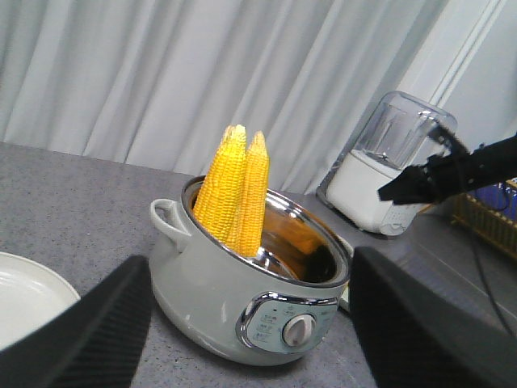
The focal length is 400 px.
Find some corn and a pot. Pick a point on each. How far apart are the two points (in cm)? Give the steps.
Corn: pixel (220, 193), depth ≈ 46.5 cm
Pot: pixel (261, 310), depth ≈ 41.0 cm
Gap across the image ≈ 12.6 cm
Depth gap = 46.5 − 41.0 = 5.5 cm
Straight-line distance = √(gap across the image² + depth gap²) = √(12.6² + 5.5²) = 13.7 cm
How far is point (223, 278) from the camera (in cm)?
41.6
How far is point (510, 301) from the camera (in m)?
1.047
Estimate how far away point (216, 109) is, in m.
0.879
